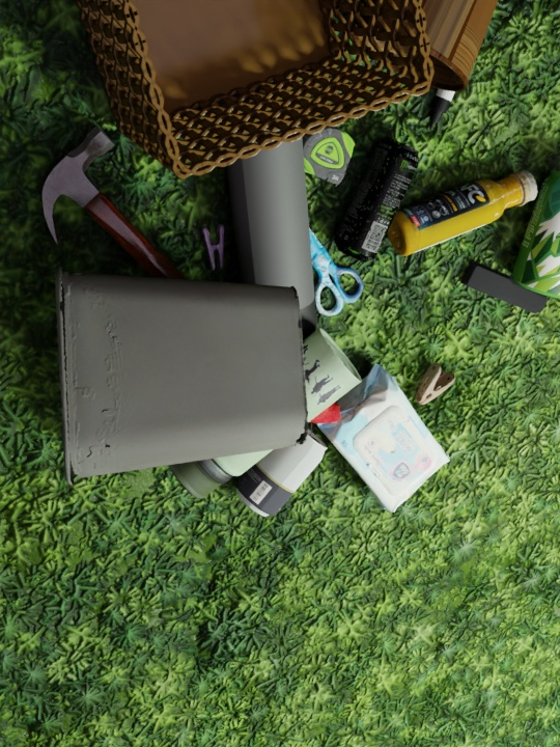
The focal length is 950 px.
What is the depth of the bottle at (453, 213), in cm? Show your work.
Opposite edges: (388, 239), (536, 181)
Physical size parallel to the image plane ≈ 18.9 cm
Size in the image = √((536 - 388)² + (239 - 181)²) = 159 px
Depth = focal length × physical size / size in the image = 950 × 18.9 / 159 = 112.9 cm
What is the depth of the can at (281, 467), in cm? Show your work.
Opposite edges: (247, 505), (317, 436)
Physical size parallel to the image plane ≈ 12.1 cm
Size in the image = √((317 - 247)² + (505 - 436)²) = 98 px
Depth = focal length × physical size / size in the image = 950 × 12.1 / 98 = 117.3 cm
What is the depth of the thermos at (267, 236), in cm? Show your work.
Opposite edges: (285, 143), (304, 334)
Physical size parallel to the image plane ≈ 20.9 cm
Size in the image = √((304 - 285)² + (334 - 143)²) = 192 px
Depth = focal length × physical size / size in the image = 950 × 20.9 / 192 = 103.4 cm
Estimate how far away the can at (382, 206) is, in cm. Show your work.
Opposite edges: (402, 143), (348, 255)
Physical size parallel to the image plane ≈ 14.1 cm
Size in the image = √((402 - 348)² + (255 - 143)²) = 124 px
Depth = focal length × physical size / size in the image = 950 × 14.1 / 124 = 108.0 cm
